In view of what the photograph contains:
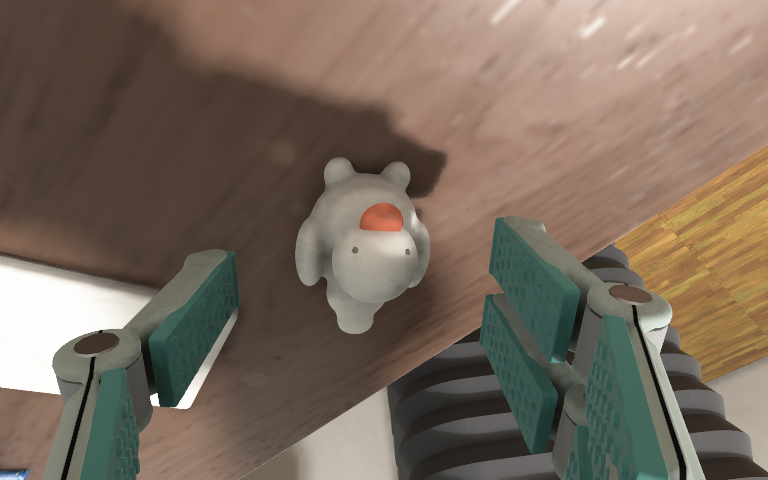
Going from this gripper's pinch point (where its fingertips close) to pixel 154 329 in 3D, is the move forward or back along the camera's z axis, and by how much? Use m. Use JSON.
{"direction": "back", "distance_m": 0.030}

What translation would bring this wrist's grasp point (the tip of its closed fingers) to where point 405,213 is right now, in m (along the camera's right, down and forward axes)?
(0.013, -0.026, 0.016)

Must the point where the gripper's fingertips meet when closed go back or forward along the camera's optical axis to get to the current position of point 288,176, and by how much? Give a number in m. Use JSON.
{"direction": "forward", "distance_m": 0.028}

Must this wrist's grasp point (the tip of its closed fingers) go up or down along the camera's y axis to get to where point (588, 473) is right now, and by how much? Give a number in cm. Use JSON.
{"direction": "down", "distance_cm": 2.4}

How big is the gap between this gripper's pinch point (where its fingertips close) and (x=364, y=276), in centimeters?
0.8

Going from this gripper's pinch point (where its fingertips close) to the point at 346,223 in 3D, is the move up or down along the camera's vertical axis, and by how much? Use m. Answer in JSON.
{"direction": "up", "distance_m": 0.023}

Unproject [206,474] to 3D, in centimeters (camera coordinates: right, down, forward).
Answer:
(-13.1, 17.4, 33.4)

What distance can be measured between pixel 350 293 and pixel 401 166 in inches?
1.96

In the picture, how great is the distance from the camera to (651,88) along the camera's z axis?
149 mm

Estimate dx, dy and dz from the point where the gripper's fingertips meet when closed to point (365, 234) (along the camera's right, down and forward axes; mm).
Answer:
(1, -19, -2)

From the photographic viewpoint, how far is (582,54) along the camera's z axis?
0.138m

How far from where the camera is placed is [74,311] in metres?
0.180

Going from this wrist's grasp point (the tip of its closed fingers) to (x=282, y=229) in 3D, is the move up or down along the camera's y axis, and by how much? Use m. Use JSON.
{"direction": "up", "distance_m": 0.022}

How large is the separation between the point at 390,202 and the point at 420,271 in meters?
0.029

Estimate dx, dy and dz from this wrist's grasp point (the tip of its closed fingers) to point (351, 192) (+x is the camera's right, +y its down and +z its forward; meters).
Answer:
(-0.004, -0.033, 0.014)

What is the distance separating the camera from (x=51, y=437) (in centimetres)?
26.8

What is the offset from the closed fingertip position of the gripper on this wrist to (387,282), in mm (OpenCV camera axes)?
(7, -6, -3)

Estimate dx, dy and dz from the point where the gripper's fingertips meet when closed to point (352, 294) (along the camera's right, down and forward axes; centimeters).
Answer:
(-0.3, -0.2, 0.3)

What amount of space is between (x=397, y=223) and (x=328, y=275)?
4.5 centimetres

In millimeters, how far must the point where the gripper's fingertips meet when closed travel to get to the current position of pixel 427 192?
58
